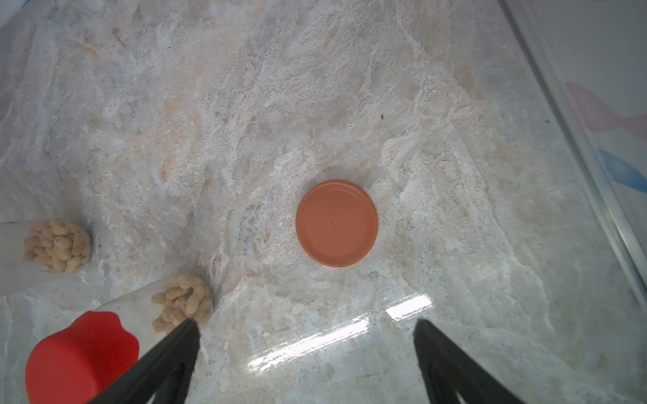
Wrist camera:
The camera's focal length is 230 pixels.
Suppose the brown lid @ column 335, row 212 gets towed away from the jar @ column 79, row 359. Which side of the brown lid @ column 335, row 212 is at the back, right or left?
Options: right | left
left
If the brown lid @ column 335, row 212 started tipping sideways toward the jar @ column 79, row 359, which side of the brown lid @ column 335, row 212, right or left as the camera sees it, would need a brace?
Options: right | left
left
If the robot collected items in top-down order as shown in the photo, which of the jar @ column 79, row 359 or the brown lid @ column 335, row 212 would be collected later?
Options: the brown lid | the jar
the jar
